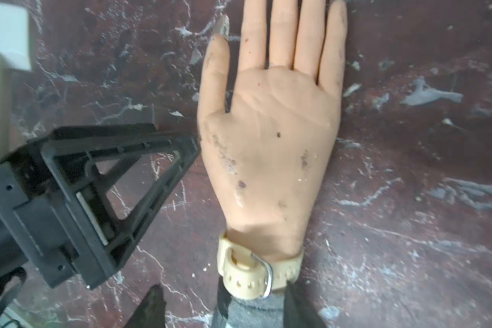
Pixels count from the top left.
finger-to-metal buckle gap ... 0.060 m.
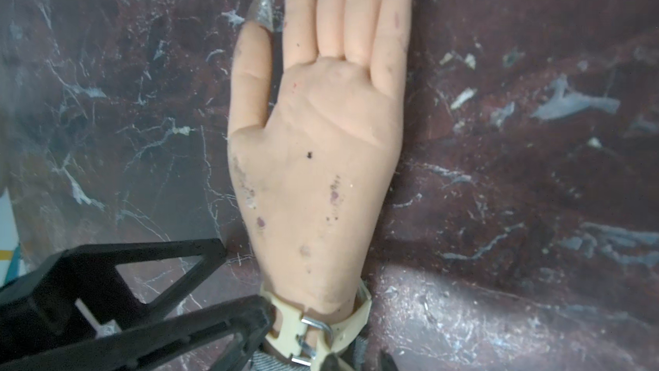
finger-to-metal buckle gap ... 0.027 m.
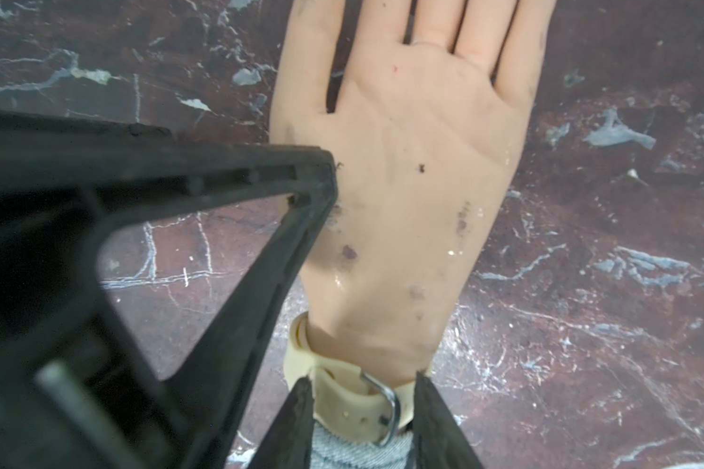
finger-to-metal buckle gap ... 0.019 m.
